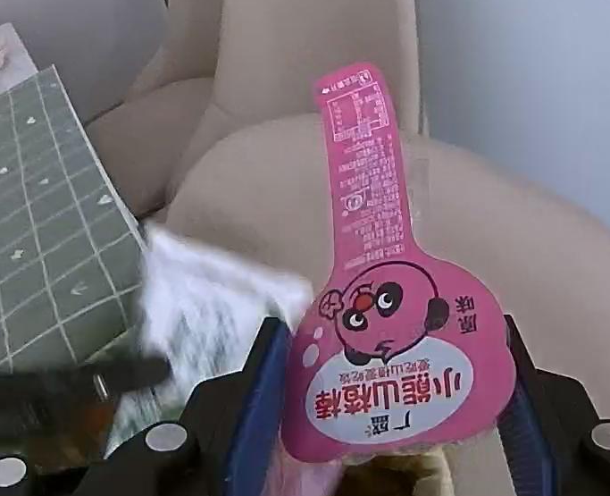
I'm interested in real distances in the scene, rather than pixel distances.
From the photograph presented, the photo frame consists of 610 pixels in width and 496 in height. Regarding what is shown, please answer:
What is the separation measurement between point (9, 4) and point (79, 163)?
1.907 metres

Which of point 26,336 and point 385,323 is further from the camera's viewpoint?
point 26,336

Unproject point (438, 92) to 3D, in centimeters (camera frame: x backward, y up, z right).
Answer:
(-104.6, 30.8, 26.3)

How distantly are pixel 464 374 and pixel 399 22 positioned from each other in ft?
2.492

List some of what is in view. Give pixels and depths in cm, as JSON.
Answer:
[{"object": "pink snack wrapper", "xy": [386, 354], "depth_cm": 10.5}, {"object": "green grid cloth", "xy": [29, 237], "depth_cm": 47.3}]

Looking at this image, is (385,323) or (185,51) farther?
(185,51)

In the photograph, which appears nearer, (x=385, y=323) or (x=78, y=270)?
(x=385, y=323)

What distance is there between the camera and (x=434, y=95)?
106.0 cm

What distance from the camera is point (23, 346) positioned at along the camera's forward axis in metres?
0.374

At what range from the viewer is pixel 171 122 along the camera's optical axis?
1282 millimetres

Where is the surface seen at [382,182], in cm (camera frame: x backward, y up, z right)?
(-12.8, 1.5, 1.8)

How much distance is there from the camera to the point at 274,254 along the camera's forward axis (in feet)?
0.968

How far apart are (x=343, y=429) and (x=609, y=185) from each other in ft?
2.862

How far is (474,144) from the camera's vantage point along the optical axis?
1048 millimetres

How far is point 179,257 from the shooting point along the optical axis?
0.260 m

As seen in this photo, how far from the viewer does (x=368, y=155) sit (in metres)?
0.133

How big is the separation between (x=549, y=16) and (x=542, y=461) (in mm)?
817

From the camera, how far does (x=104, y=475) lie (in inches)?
2.86
